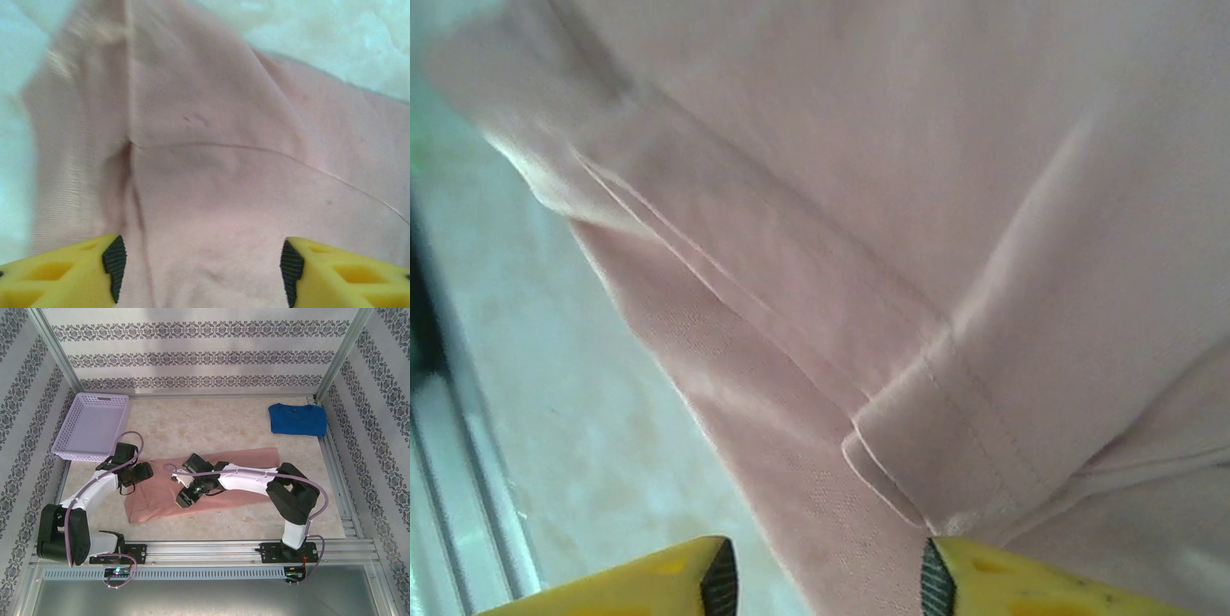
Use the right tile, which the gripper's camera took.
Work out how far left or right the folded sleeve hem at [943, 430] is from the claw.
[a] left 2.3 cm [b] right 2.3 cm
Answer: b
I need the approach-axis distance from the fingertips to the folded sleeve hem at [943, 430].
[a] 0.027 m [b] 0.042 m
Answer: a
